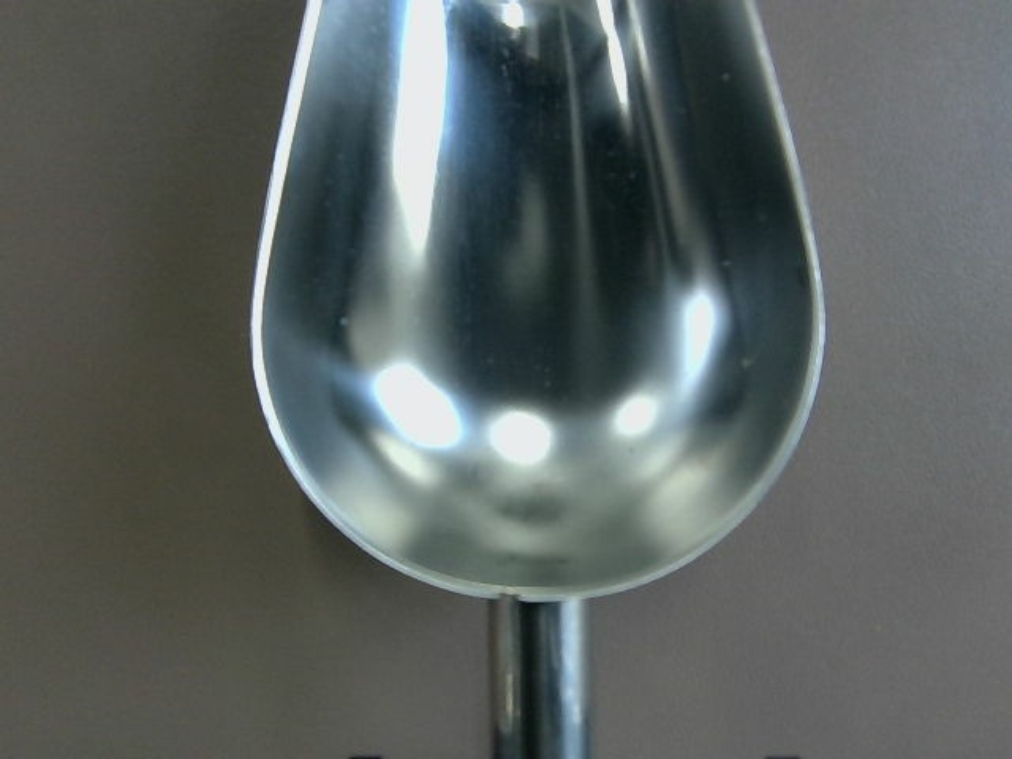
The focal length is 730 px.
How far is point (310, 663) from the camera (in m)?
0.178
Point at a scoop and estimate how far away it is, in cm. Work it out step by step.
Location: (539, 291)
Endpoints: (256, 379), (816, 379)
Span in pixels = 816 - 256 = 560 px
Physical span ~ 11.0 cm
Distance from the camera = focal length * physical span / span in pixels = 730 * 11.0 / 560 = 14.3 cm
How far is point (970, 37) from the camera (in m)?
0.161
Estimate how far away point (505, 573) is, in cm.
13.9
